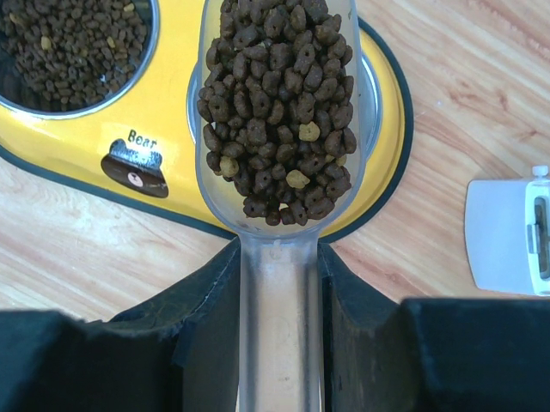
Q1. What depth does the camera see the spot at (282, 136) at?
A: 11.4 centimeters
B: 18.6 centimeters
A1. A: 11.4 centimeters

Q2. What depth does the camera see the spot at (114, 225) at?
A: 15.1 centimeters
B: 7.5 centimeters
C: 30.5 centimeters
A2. C: 30.5 centimeters

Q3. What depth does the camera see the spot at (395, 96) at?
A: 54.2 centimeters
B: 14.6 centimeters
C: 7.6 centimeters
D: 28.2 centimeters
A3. D: 28.2 centimeters

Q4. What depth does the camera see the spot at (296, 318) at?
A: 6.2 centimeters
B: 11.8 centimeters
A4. B: 11.8 centimeters

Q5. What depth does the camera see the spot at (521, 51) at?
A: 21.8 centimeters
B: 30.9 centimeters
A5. B: 30.9 centimeters

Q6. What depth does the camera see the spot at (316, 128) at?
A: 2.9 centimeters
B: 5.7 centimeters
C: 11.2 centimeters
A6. C: 11.2 centimeters

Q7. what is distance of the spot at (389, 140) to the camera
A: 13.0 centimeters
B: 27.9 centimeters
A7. B: 27.9 centimeters

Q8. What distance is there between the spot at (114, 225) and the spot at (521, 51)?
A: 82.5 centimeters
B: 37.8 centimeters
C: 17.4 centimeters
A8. B: 37.8 centimeters

